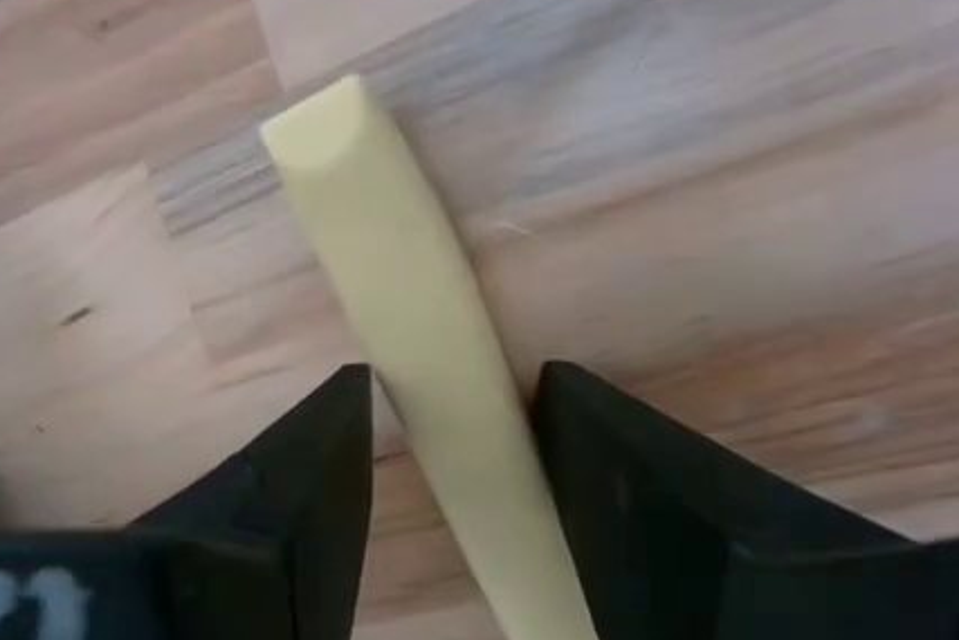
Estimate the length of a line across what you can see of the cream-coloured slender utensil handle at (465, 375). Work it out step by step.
Real size: about 1.8 cm
Edges: (395, 410), (504, 357)
Size in pixels = sqrt((504 - 395)^2 + (410 - 357)^2) = 121 px
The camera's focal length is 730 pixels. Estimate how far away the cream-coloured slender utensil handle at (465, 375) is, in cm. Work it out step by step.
Distance = focal length * real size / size in pixels = 730 * 1.8 / 121 = 10.9 cm
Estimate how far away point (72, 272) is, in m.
0.127
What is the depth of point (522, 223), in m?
0.107
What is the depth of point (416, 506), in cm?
11.3
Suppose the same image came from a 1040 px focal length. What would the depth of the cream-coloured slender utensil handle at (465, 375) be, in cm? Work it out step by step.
Distance = focal length * real size / size in pixels = 1040 * 1.8 / 121 = 15.5 cm
